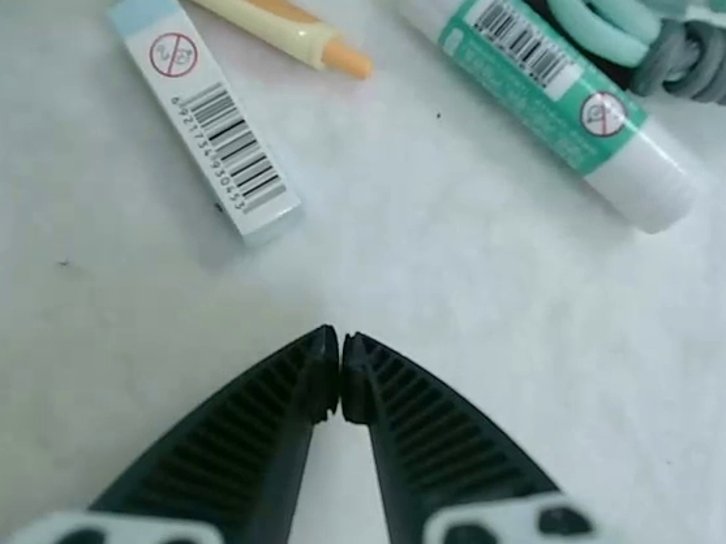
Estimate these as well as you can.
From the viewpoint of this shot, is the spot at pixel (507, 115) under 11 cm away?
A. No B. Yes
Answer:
A
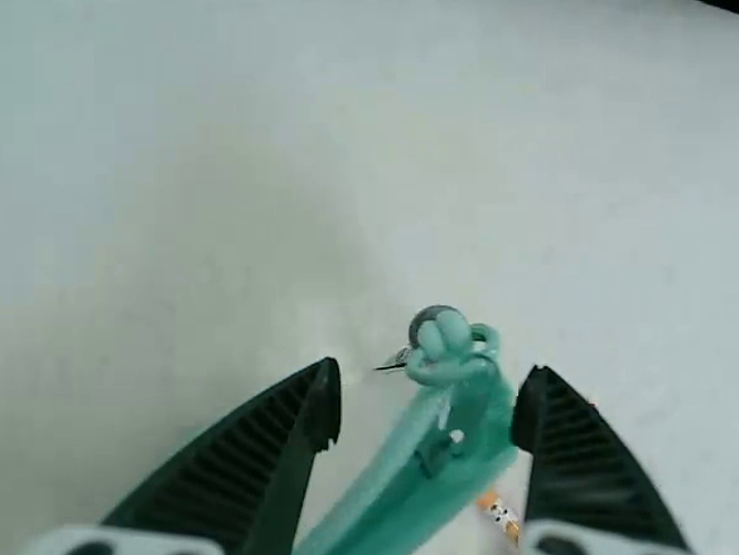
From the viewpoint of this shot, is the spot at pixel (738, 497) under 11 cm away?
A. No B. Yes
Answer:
A
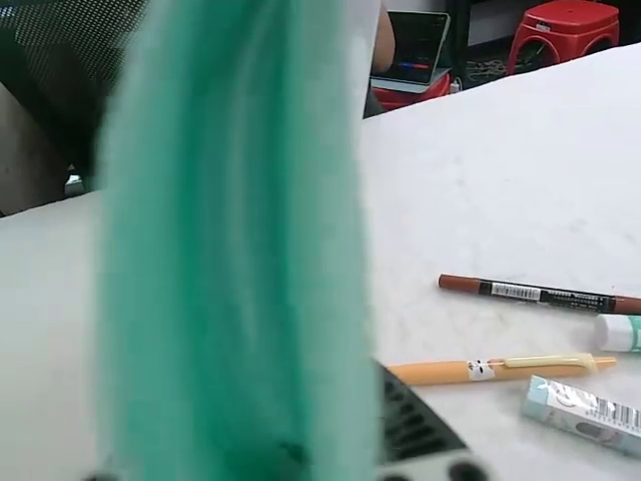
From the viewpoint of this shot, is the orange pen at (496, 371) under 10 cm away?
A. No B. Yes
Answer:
A
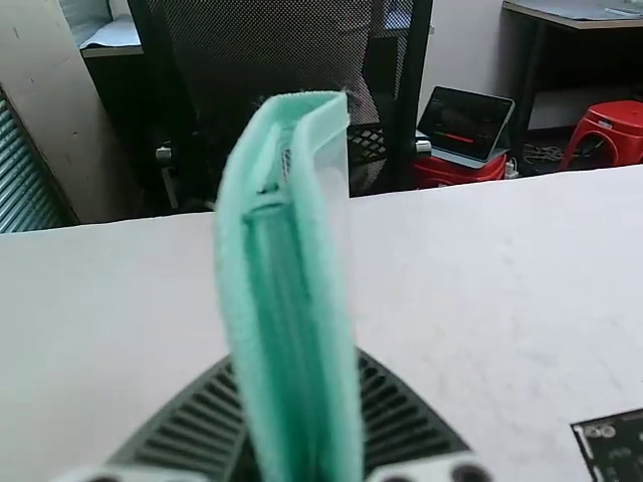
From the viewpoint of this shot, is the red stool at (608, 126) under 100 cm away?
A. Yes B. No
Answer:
B
